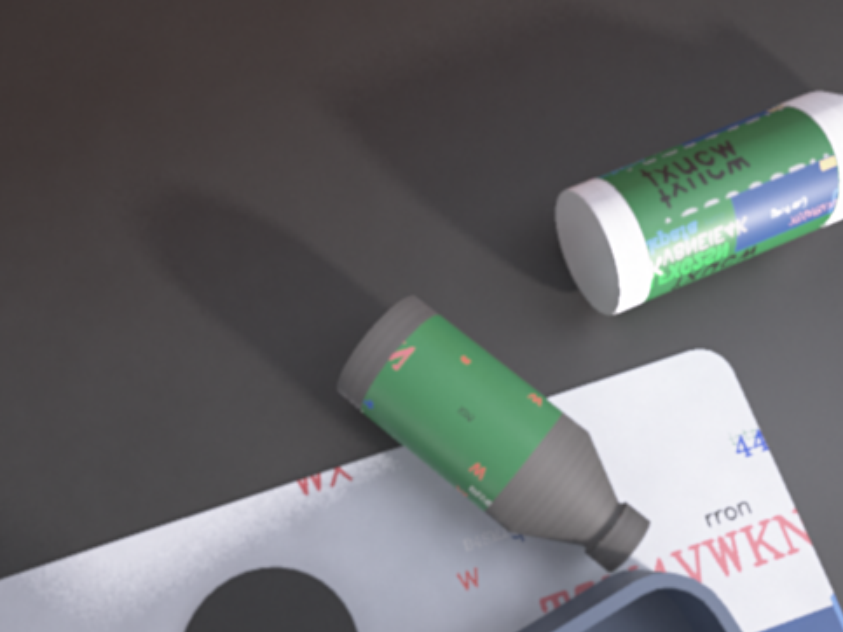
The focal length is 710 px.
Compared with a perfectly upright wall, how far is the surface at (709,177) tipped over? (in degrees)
87 degrees
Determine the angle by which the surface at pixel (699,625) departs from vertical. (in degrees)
1 degree
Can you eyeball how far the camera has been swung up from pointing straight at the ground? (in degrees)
19 degrees
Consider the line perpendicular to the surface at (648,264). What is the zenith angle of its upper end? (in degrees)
45 degrees
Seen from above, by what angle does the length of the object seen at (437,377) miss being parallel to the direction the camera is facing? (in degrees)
48 degrees
